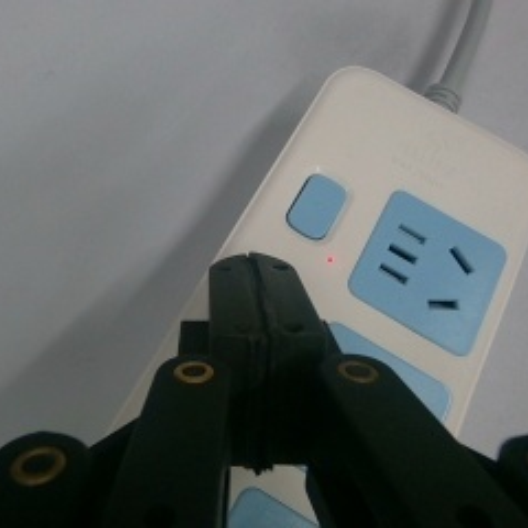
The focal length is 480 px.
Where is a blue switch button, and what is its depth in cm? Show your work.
Location: (313, 212)
Edge pixels: (297, 196), (335, 217)
Size in the image = sqrt((335 - 297)^2 + (217 - 196)^2) = 43 px
Actual size: about 1.1 cm
Depth = focal length * actual size / size in the image = 480 * 1.1 / 43 = 12.3 cm
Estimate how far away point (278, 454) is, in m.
0.081
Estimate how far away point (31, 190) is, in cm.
15.1
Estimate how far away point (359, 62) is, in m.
0.178
